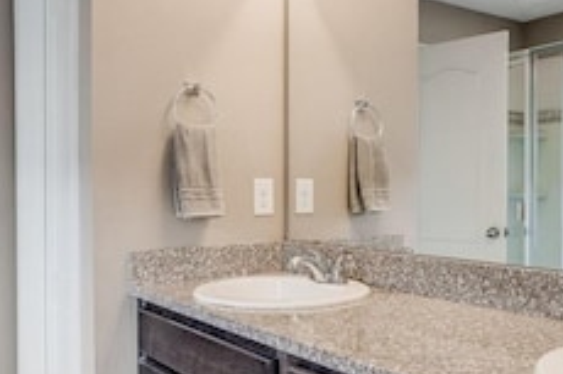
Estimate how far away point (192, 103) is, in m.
1.929
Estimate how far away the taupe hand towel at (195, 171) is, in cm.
186.4
